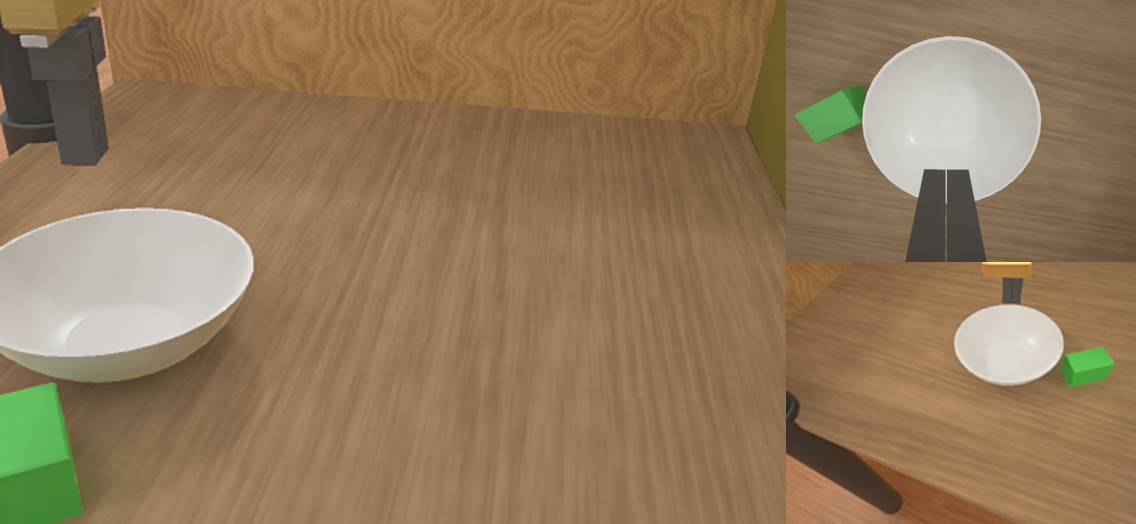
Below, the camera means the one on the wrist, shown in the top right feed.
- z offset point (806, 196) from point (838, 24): 8.4cm
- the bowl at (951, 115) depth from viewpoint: 23.5cm
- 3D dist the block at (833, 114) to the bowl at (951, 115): 13.8cm
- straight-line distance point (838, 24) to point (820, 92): 8.8cm
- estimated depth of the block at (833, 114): 18.6cm
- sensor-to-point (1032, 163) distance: 27.3cm
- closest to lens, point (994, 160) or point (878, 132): Point (878, 132)
